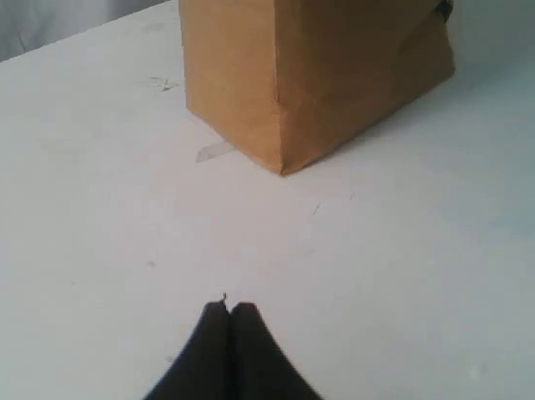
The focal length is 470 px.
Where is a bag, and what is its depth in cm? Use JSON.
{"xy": [289, 77], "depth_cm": 33.0}
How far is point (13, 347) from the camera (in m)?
0.298
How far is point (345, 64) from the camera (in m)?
0.353
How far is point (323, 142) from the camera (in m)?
0.370
